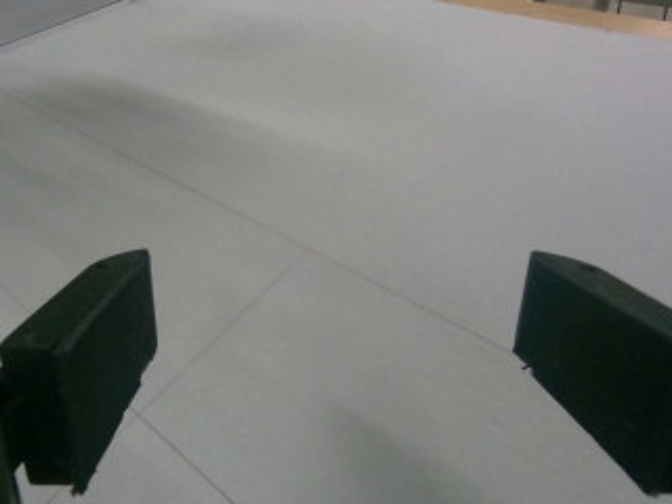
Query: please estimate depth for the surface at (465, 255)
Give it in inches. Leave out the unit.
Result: 7.8
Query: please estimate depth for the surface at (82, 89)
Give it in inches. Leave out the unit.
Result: 11.9
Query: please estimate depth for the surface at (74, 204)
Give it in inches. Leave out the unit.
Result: 8.6
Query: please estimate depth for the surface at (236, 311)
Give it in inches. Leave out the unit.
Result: 6.9
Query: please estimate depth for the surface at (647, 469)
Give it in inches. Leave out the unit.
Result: 2.4
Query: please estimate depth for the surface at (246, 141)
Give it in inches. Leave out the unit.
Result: 10.1
